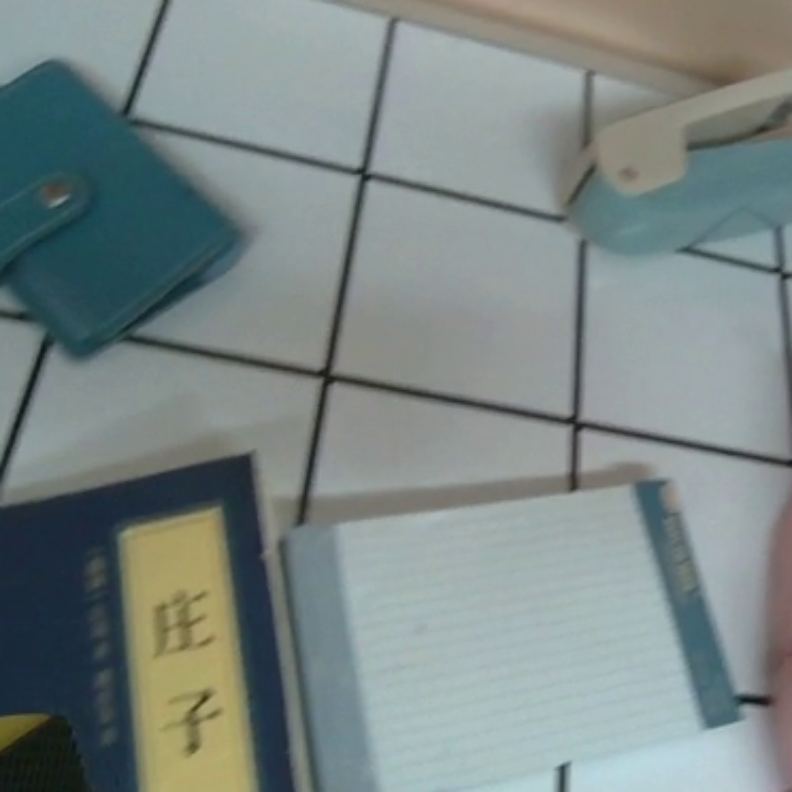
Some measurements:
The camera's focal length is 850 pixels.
### To push the teal wallet away from the notebook, which side of the teal wallet does my hand go on, left or right, from the camera's view?
right

### Suppose the image is a map with north at the top. Is the notebook north of the teal wallet?
no

### To place a cup beside the shiny metal snap on the side away from the notebook, should it go right or left of the shiny metal snap in the image?
left

### If the shiny metal snap were pushed directly toward the centre of the photo, which way would it move in the image, right or left?
right

### Suppose two copies of the teal wallet slid sideways at the same speed in opposite directions. Which way, right or left, is the one that exits the photo first going?
left

